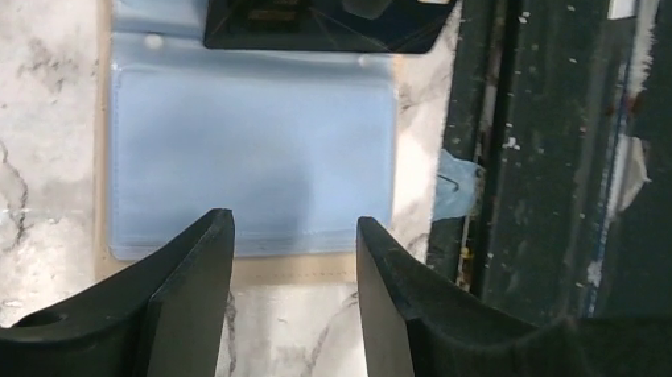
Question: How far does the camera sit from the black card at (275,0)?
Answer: I'd estimate 156 millimetres.

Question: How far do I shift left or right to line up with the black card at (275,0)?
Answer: Maybe 5 millimetres to the left.

